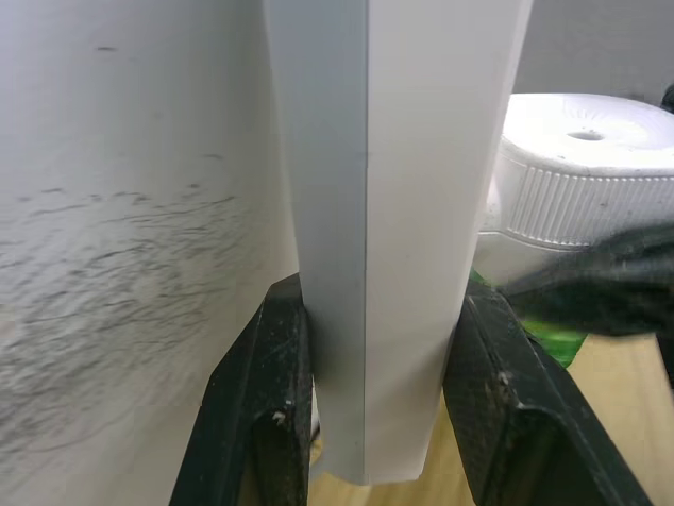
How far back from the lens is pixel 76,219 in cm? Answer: 6.6 centimetres from the camera.
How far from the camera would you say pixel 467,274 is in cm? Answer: Looks like 6.8 centimetres.
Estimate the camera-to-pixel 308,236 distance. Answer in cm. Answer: About 6.5 centimetres from the camera.
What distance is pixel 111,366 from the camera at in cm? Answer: Approximately 8.6 centimetres.
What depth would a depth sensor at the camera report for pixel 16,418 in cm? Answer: Maybe 7.2 centimetres.
